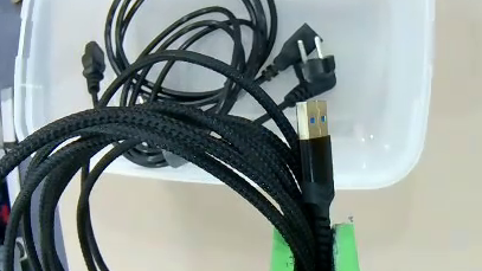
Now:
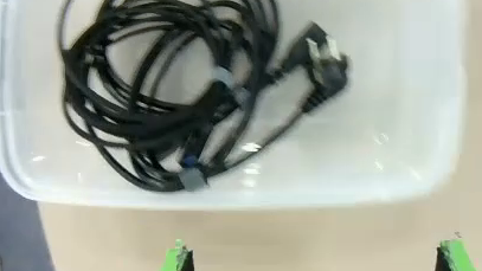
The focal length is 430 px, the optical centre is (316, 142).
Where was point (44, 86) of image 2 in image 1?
[66, 69]
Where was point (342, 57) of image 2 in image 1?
[330, 57]
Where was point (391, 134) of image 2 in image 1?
[380, 135]
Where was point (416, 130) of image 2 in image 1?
[392, 127]
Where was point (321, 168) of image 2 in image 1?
hidden
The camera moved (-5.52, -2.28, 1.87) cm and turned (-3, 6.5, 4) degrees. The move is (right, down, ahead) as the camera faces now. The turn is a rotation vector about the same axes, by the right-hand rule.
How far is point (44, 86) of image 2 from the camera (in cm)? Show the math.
In image 1: (66, 69)
Lens distortion: too large to triangulate
Depth by eye ≈ 30.6 cm
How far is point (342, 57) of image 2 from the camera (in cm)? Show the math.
In image 1: (330, 57)
Lens distortion: small
Without the rotation = (330, 57) rotated by (3, -6.5, -4) degrees = (274, 34)
Parallax in x = 274 - 342 = -68 px
Pixels from centre = 274 - 316 = -42 px
Depth = (focal length · move right - pixels from centre · move ahead) / parallax = (430 · (-5.52) - (-42) · 1.87) / (-68) = (-2373.6 - (-78.54)) / (-68) = -2295.06 / (-68) = 33.8 cm
